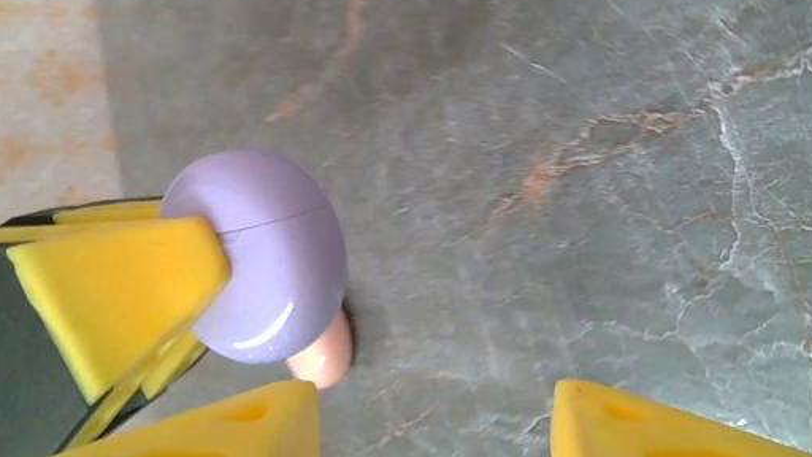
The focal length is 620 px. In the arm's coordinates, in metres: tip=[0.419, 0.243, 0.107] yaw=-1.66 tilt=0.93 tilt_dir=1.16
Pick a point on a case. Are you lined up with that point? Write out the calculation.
Case: at (260, 243)
Where the gripper would land if lowered vertically: (731, 274)
Offset right in the image ≈ -0.054 m
Offset up in the image ≈ 0.013 m
Image right, in the arm's axes = (cos(yaw), sin(yaw)) = (cos(-1.66), sin(-1.66)) = (-0.089, -0.996)
Image up, in the arm's axes = (-sin(yaw), cos(yaw)) = (0.996, -0.089)
Move = offset right × image right + offset up × image up = -0.054 × (-0.089, -0.996) + 0.013 × (0.996, -0.089) = (0.018, 0.053) m
New position = tip + move = (0.419, 0.243) + (0.018, 0.053) = (0.437, 0.296) m
Length of the move = √(0.018² + 0.053²) = 0.056 m
Lined up (within 0.02 m)? 0.056 ≥ 0.02, so no
